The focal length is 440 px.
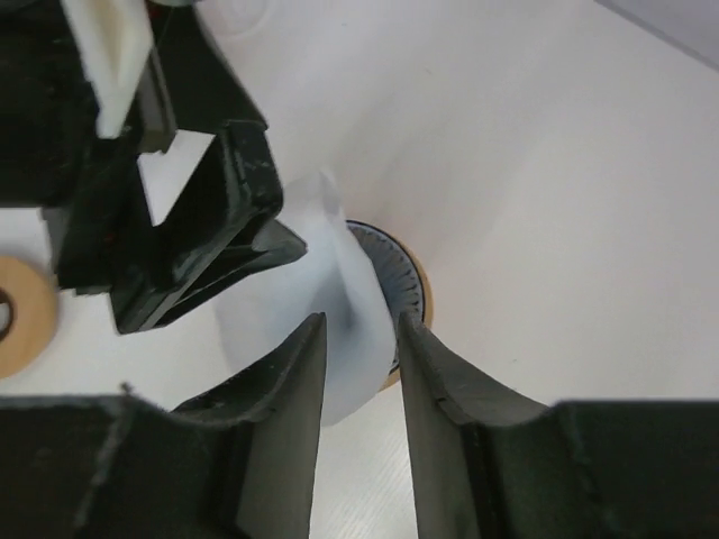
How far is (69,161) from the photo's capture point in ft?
0.356

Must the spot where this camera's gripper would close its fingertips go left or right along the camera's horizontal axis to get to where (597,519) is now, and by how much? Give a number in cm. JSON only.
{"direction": "right", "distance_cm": 1.7}

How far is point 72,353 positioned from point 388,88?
42.4 cm

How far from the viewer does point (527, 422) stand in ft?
0.133

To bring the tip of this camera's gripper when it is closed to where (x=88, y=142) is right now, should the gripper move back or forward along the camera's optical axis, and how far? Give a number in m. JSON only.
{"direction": "back", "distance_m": 0.047}

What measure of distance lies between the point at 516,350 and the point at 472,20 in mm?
361

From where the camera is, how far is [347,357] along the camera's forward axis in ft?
0.736

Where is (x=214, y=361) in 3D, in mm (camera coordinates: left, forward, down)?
(148, 432, 87)

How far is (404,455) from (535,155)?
332 millimetres

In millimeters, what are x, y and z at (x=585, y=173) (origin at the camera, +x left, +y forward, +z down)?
(-232, 457, -104)

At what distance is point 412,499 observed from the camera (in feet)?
1.353

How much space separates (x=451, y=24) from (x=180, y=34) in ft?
1.343

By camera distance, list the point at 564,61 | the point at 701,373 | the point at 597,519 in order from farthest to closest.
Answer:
the point at 564,61, the point at 701,373, the point at 597,519

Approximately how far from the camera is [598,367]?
1.407 feet

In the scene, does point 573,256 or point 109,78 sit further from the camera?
point 573,256

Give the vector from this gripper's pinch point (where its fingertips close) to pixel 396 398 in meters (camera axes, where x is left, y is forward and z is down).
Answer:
(-0.031, 0.275, 0.104)

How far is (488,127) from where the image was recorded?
465 mm

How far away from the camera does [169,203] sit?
1.490 feet

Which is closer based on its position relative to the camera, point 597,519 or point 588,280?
point 597,519

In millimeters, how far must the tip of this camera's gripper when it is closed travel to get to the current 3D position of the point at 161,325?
88

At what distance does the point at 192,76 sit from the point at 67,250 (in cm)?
8.6

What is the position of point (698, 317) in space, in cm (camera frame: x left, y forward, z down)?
(-33.5, 43.6, 4.5)

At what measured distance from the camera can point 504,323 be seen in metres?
0.435

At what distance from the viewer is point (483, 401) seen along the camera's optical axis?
0.247ft

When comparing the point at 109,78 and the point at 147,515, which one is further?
the point at 109,78

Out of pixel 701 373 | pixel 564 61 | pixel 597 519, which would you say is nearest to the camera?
pixel 597 519

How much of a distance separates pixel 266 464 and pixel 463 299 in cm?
39.2
